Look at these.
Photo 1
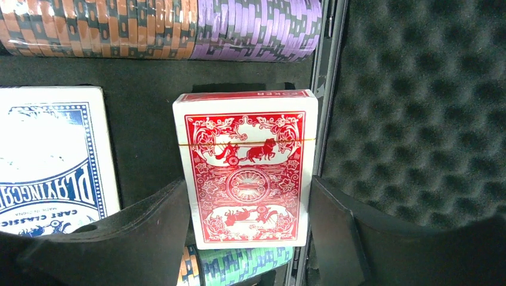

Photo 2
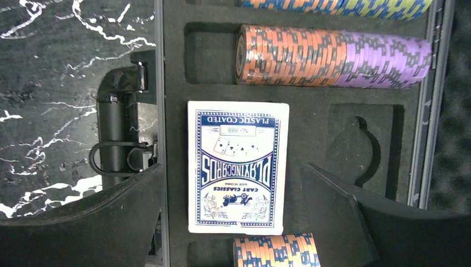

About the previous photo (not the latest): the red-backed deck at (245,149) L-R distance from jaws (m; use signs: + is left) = -0.004
